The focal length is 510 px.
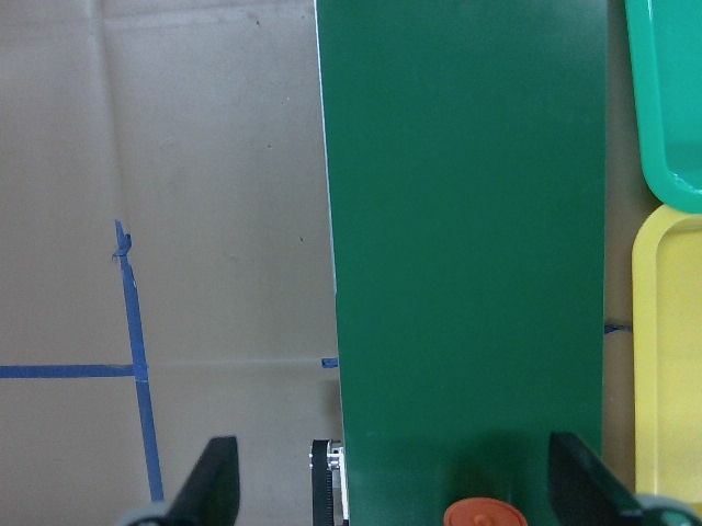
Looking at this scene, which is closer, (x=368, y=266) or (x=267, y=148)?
(x=368, y=266)

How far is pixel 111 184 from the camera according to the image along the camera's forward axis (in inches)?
14.16

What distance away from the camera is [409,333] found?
286 millimetres

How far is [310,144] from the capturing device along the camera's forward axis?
0.34 meters

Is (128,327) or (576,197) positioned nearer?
(576,197)

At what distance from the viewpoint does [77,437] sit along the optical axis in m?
0.39

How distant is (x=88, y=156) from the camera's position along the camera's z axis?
0.36m

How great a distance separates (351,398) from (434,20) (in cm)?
21.1

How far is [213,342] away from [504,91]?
259 millimetres

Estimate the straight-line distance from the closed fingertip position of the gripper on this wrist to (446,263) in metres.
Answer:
0.14

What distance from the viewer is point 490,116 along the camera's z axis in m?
0.27

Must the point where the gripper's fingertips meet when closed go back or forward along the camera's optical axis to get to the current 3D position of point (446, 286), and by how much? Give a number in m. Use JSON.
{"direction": "forward", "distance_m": 0.121}

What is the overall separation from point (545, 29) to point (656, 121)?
3.84 inches

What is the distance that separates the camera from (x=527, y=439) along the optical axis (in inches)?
11.45

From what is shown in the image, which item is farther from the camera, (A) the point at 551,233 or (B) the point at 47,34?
(B) the point at 47,34

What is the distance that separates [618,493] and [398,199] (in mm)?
187

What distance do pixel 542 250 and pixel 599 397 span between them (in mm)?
90

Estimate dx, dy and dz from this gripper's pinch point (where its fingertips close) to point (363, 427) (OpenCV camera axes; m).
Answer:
(-0.007, 0.038, 0.137)

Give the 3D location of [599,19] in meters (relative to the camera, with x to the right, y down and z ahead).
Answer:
(0.122, -0.121, 0.254)

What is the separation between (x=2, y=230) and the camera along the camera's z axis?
37.1 centimetres

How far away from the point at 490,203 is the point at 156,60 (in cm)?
24.4

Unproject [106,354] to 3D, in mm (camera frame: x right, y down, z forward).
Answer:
(-188, 71, 380)

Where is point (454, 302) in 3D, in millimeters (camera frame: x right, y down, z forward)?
(54, 24, 282)

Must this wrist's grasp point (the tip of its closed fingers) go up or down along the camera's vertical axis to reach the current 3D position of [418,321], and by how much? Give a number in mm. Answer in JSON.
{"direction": "up", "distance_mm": 25}

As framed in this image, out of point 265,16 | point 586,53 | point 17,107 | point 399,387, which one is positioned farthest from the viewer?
point 17,107

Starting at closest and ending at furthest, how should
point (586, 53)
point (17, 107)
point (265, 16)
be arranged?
point (586, 53), point (265, 16), point (17, 107)

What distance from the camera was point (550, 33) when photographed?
0.841 feet
